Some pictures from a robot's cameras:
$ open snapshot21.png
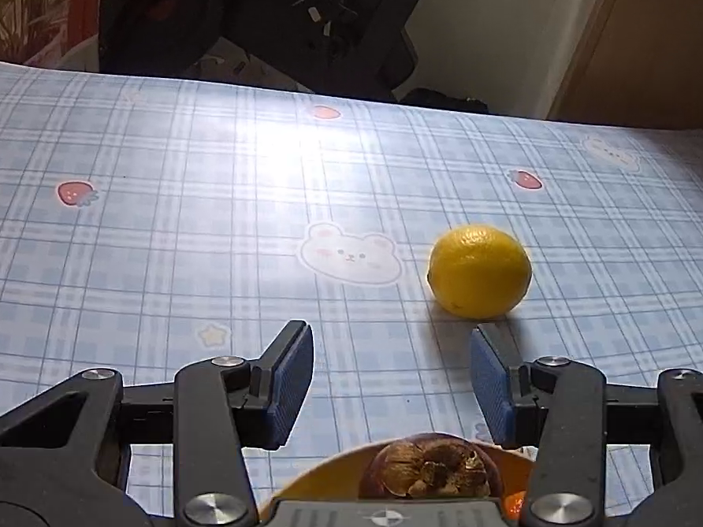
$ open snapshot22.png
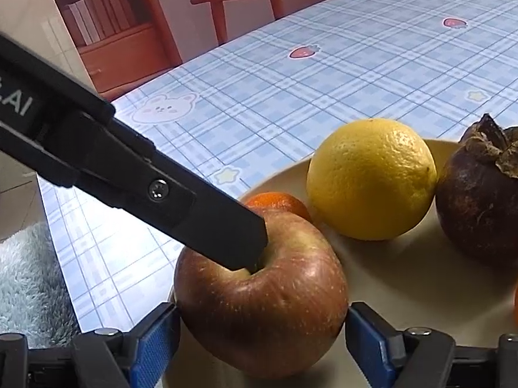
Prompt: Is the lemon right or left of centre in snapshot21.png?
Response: Right.

